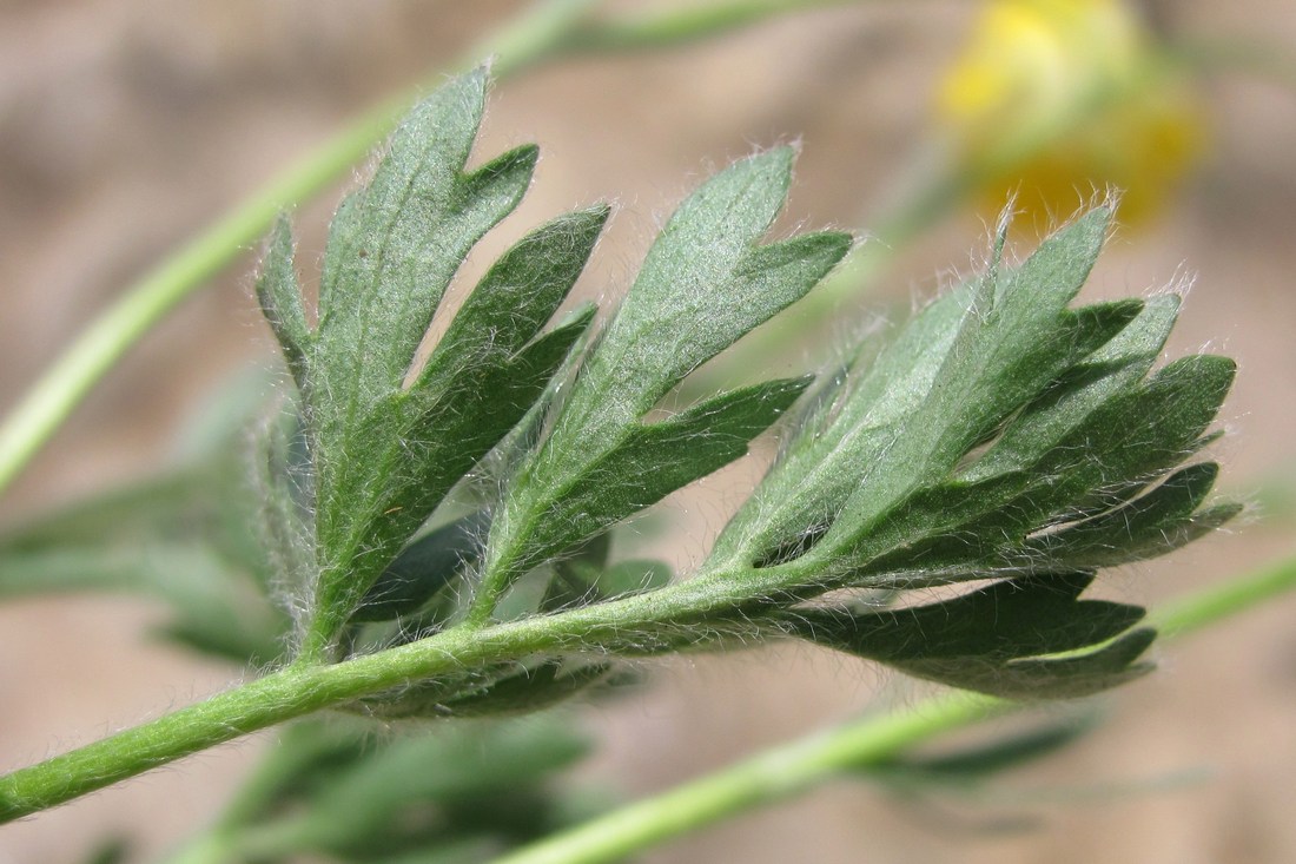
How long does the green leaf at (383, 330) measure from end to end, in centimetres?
1.8

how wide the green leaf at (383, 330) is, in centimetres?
0.9

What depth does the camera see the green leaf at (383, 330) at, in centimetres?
5.5

